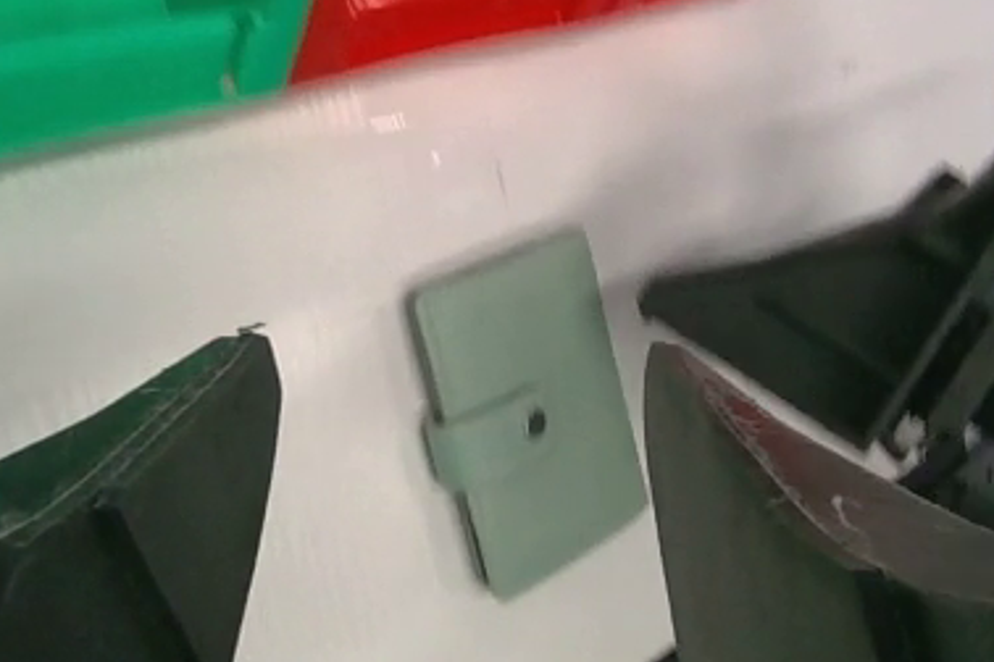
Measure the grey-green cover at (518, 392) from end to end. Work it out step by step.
Actual size ≈ 10.5 cm
Edge pixels: (488, 260), (559, 567)
Size in pixels = sqrt((559 - 488)^2 + (567 - 260)^2) = 315 px
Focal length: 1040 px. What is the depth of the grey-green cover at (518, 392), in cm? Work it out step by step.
Distance = focal length * actual size / size in pixels = 1040 * 10.5 / 315 = 34.7 cm
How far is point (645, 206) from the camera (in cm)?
39.9
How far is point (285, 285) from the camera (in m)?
0.30
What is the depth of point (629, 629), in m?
0.39
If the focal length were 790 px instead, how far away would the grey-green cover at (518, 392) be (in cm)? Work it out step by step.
Distance = focal length * actual size / size in pixels = 790 * 10.5 / 315 = 26.3 cm
